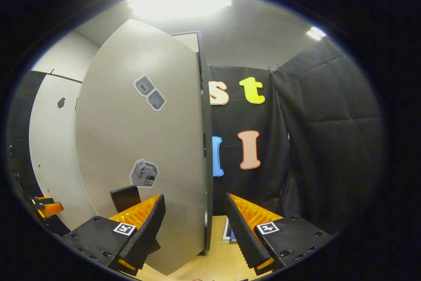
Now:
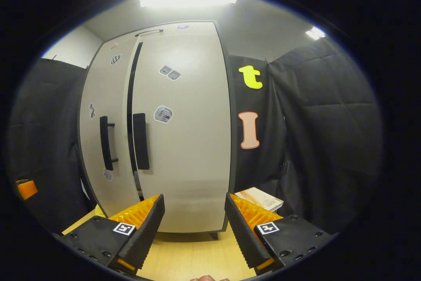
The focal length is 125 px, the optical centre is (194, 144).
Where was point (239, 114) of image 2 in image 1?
[238, 134]
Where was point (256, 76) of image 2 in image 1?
[258, 89]
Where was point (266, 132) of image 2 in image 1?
[269, 151]
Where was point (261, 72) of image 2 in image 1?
[263, 83]
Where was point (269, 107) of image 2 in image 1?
[273, 124]
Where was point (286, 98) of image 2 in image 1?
[290, 112]
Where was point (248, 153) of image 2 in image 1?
[248, 173]
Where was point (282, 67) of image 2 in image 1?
[286, 76]
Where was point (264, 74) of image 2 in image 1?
[267, 85]
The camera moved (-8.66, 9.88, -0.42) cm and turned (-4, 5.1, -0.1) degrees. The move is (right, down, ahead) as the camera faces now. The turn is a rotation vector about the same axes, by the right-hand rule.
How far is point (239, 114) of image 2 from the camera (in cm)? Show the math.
In image 1: (238, 134)
Lens distortion: too large to triangulate
Estimated depth ≈ 80.3 cm
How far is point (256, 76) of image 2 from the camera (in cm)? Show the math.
In image 1: (258, 89)
Lens distortion: too large to triangulate
Estimated depth ≈ 79.7 cm
